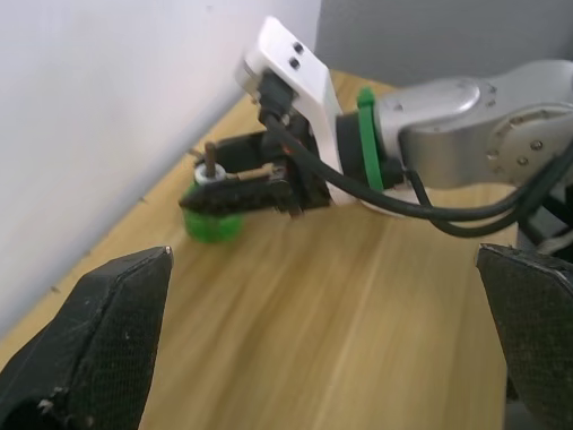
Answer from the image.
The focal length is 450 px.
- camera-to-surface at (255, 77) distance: 23.8 centimeters
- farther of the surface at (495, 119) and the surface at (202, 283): The surface at (202, 283)
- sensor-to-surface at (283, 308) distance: 32.5 centimeters
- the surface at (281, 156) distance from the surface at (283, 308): 11.4 centimeters
